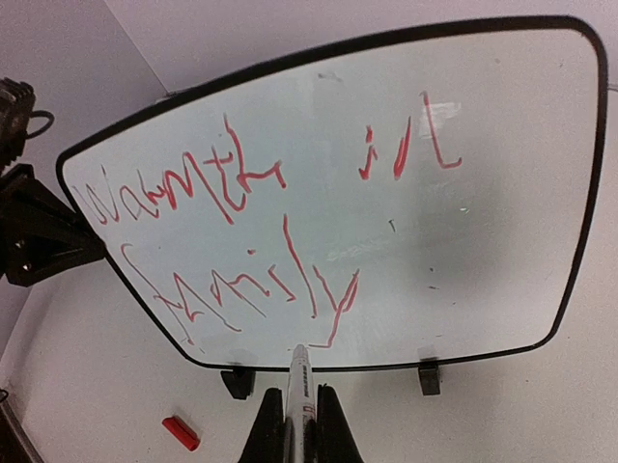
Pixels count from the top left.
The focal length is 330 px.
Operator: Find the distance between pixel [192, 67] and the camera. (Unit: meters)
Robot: 0.641m
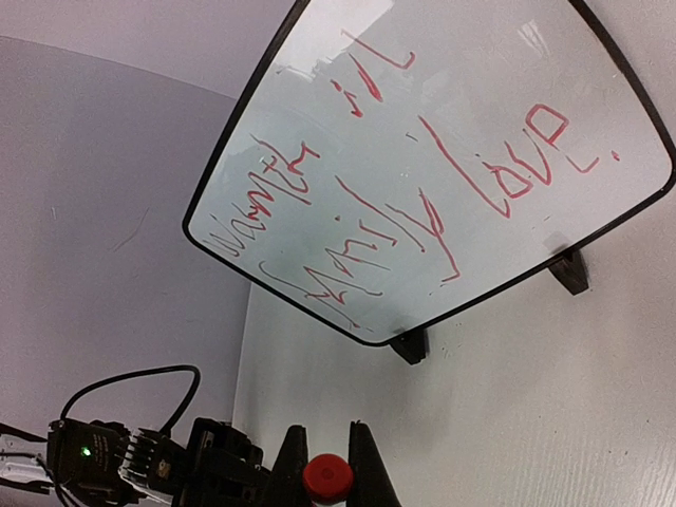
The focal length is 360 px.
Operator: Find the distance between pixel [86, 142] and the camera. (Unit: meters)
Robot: 0.638m
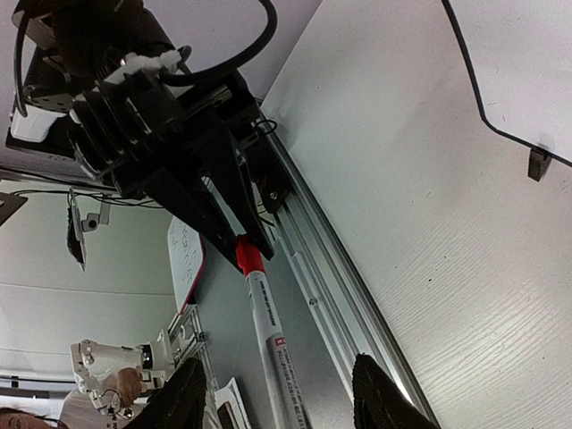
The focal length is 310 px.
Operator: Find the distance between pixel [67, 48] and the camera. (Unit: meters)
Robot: 0.135m
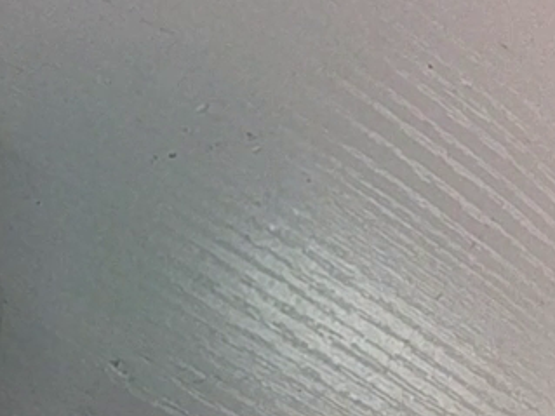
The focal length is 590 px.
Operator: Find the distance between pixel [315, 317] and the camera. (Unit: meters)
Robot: 0.105m
